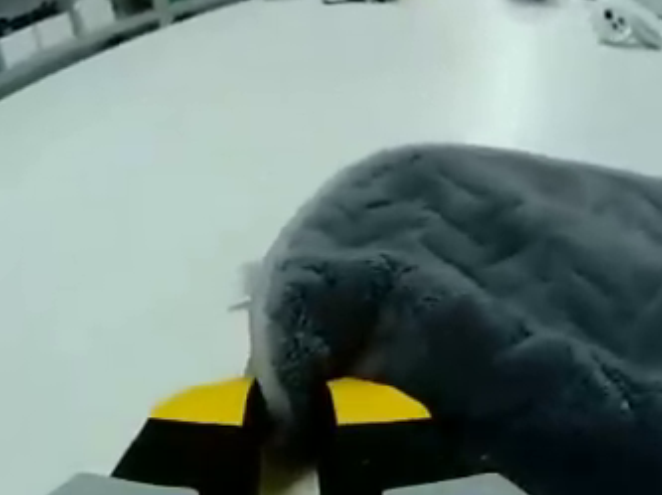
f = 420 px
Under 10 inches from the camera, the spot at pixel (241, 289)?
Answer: yep
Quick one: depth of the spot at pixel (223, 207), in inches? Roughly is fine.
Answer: The depth is 9 inches.
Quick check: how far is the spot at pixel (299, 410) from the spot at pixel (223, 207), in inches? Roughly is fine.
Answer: Around 6 inches, point to point.
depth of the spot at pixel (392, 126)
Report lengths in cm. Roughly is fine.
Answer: Approximately 29 centimetres.
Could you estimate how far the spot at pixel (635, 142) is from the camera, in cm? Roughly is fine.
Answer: Maybe 24 centimetres.
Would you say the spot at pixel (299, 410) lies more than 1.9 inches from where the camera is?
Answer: yep
